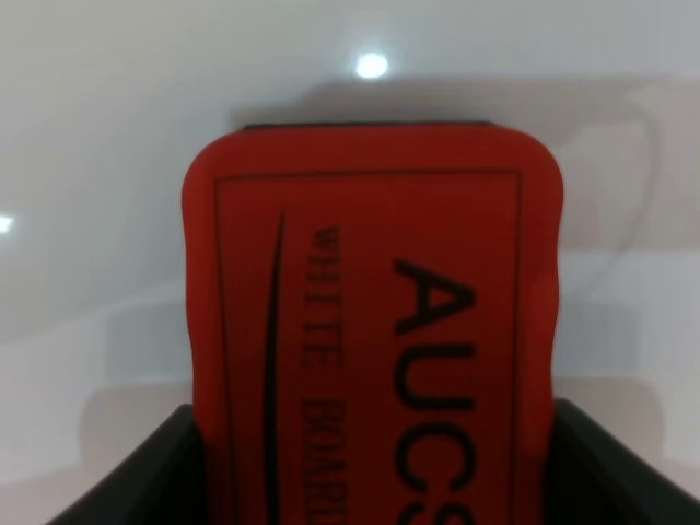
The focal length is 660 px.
| camera range to the point at 231,211 (centimeters) | 9.0 |
| the point at 366,30 distance to camera (centimeters) | 10.2 |
| true distance the point at 675,59 to the point at 114,183 (centimeters) | 9.0 |
| estimated depth of the point at 107,389 (centimeters) | 11.5 |
| the point at 236,96 / the point at 107,389 distance (centimeters) | 5.4 |
| depth reading for the point at 198,315 (centimeters) | 9.2 |
| range to the point at 114,183 (centimeters) | 10.6 |
| the point at 236,96 distance from viewpoint (centimeters) | 10.4 |
